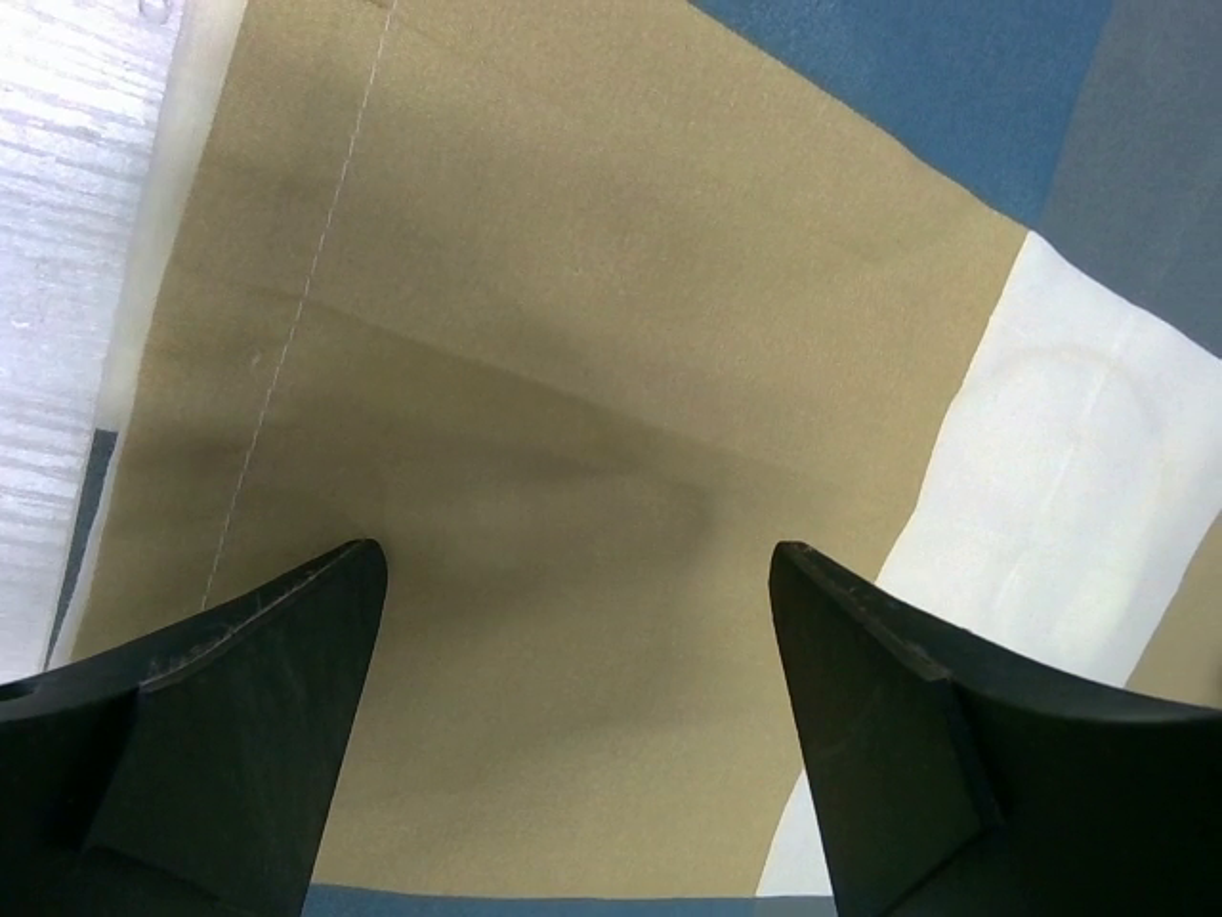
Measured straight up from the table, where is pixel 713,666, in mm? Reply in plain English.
Its height is 0 mm.
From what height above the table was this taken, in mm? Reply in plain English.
It's 139 mm up.
